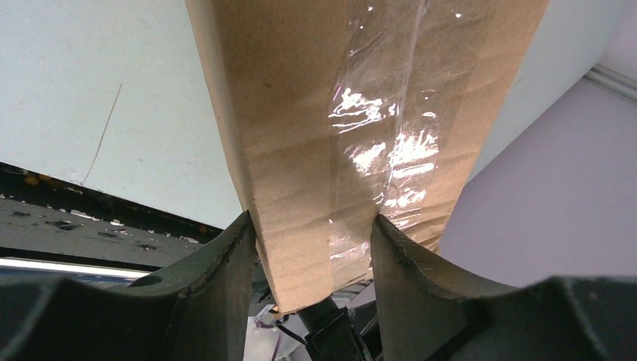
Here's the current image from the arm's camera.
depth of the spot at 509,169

approx. 29.9 inches

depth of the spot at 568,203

approx. 27.3 inches

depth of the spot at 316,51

approx. 3.1 inches

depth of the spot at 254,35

approx. 2.8 inches

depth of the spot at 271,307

approx. 20.9 inches

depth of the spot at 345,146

approx. 4.1 inches

